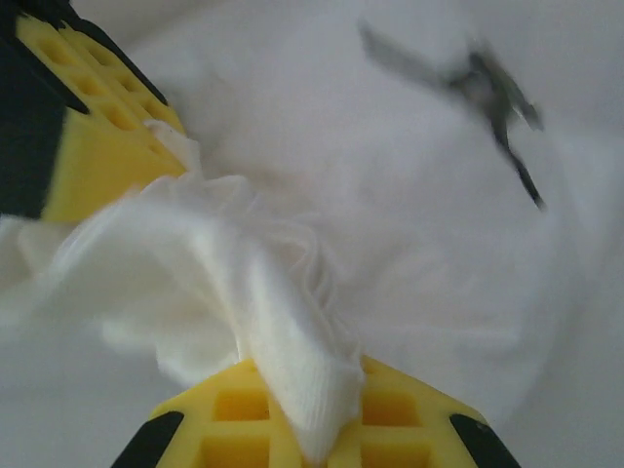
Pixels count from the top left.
How far does the white cloth near (283, 292) sit from point (250, 18) in cm? Number only.
48.4

Camera-to-white cloth near (283, 292) range in cm? Number only.
7.9

Let me know the depth of point (333, 237). (Unit: cm) Number only.
24.5

Estimate how far from the lens point (37, 367) is. (Unit: cm) Number only.
25.6

From this vantage point, how far off is point (505, 283) in cm? Number only.
19.9

